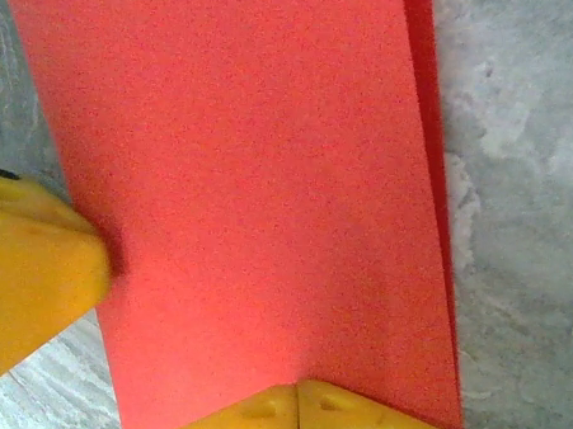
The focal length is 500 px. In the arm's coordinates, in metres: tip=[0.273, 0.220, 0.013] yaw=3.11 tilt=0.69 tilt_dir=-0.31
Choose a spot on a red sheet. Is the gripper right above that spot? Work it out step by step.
Red sheet: at (225, 60)
Where the gripper would land: (304, 403)
Gap right in the picture: about -0.013 m
Gap up in the picture: about 0.063 m
Picture right, in the arm's axes = (cos(yaw), sin(yaw)) = (cos(3.11), sin(3.11)) = (-1.000, 0.032)
Picture up, in the arm's axes = (-sin(yaw), cos(yaw)) = (-0.032, -1.000)
Move = gap right * picture right + gap up * picture up = -0.013 * (-1.000, 0.032) + 0.063 * (-0.032, -1.000) = (0.011, -0.063) m
New position = tip + move = (0.273, 0.220) + (0.011, -0.063) = (0.284, 0.157) m
Length of the move = sqrt(0.011^2 + (-0.063)^2) = 0.064 m
Lined up (within 0.02 m)? 0.064 >= 0.02, so no
